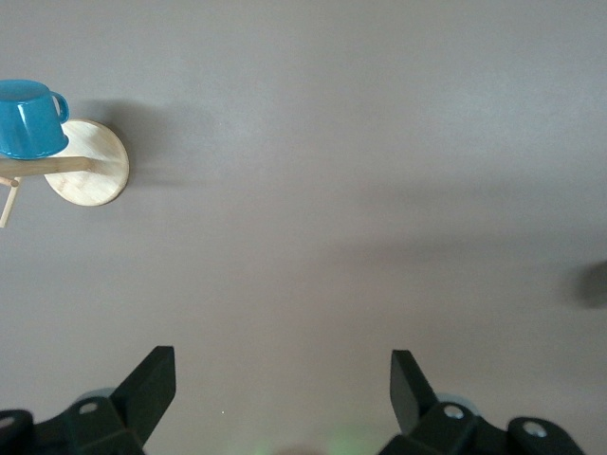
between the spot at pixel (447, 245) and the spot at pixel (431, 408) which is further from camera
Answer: the spot at pixel (447, 245)
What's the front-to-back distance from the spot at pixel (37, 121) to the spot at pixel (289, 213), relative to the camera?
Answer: 17.0 cm
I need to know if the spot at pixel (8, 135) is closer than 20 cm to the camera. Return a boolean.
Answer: false
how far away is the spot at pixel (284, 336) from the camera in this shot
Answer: 63.1 cm
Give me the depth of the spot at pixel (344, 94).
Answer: 54.3 cm
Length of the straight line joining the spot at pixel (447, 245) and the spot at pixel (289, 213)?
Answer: 26.0 cm
